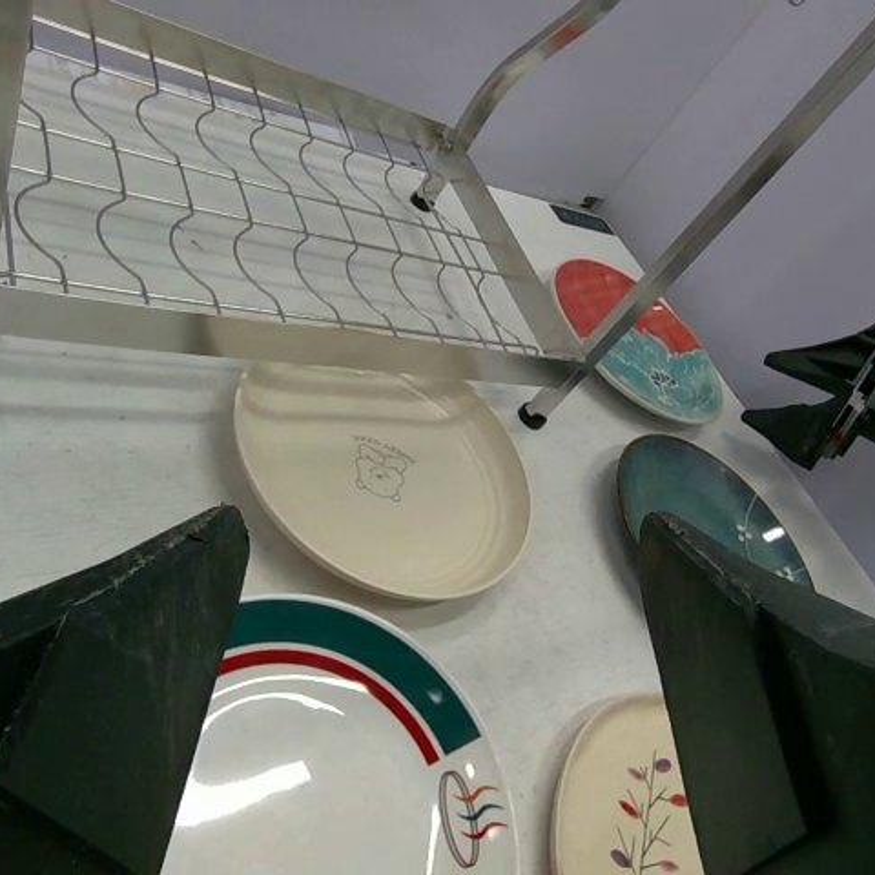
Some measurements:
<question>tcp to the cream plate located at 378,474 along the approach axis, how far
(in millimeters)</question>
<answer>184 mm</answer>
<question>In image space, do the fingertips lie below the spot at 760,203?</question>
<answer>Yes</answer>
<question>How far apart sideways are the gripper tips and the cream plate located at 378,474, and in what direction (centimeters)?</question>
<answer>Left: 4.9 cm</answer>
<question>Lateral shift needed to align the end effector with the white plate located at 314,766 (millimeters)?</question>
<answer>Left: 61 mm</answer>
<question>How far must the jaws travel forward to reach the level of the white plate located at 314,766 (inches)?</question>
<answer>0.3 in</answer>
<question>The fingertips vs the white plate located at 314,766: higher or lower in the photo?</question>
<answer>Higher</answer>
